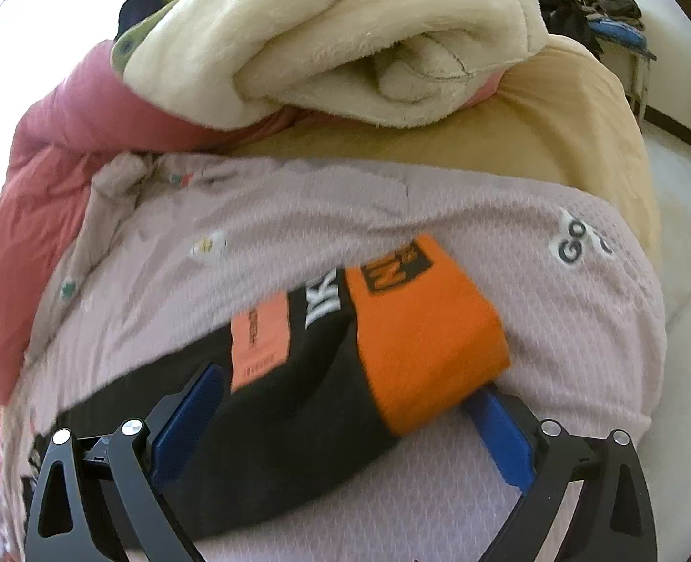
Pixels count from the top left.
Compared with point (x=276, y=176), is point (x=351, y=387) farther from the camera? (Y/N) N.
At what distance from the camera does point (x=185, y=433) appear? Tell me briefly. 0.074 meters.
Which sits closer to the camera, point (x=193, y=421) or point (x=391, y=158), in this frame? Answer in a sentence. Point (x=193, y=421) is in front.
